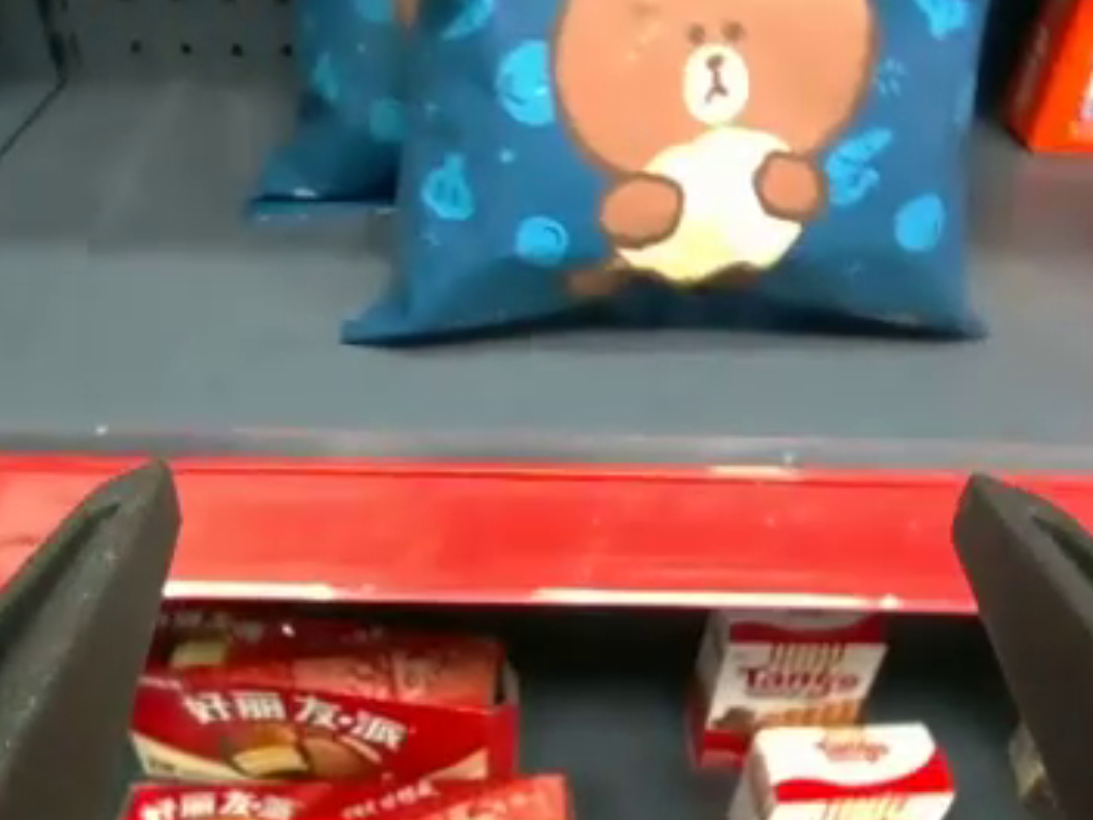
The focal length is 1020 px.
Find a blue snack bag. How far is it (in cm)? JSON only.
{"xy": [681, 147], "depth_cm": 28.2}
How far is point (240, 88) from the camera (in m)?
0.50
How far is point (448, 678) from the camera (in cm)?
60.5
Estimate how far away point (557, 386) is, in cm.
31.2
